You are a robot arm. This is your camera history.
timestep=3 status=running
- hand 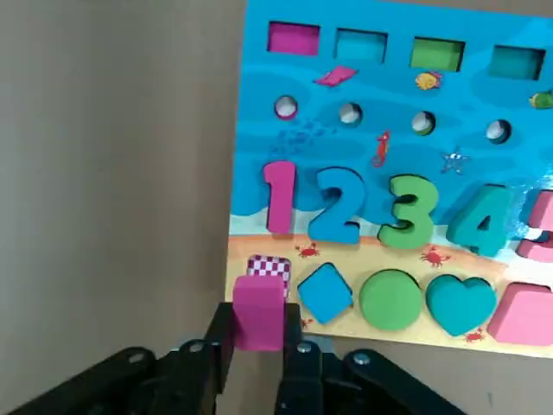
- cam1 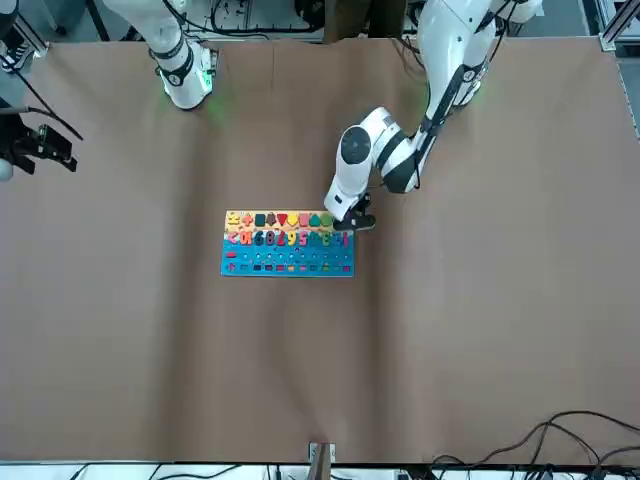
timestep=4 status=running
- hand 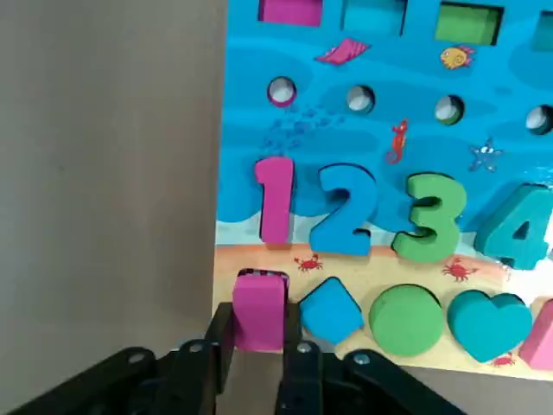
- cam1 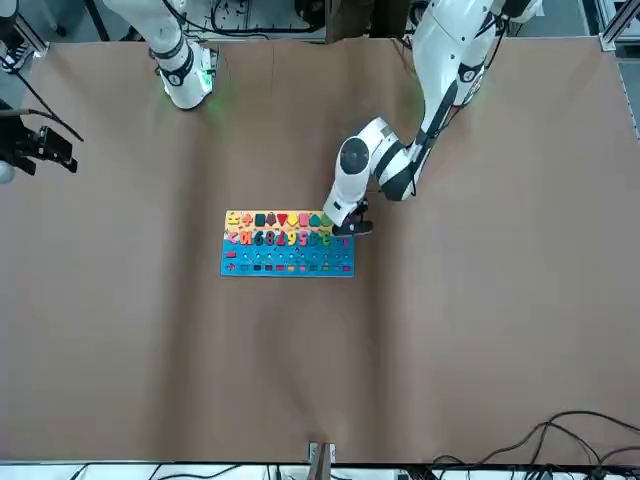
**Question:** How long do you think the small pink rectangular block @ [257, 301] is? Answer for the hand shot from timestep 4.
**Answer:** 36mm

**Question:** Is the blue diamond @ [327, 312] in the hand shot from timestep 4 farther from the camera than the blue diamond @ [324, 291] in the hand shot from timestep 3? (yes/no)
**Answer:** no

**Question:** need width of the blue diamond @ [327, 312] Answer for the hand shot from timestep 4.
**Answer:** 26mm

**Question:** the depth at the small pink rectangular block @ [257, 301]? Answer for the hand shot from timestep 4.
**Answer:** 142mm

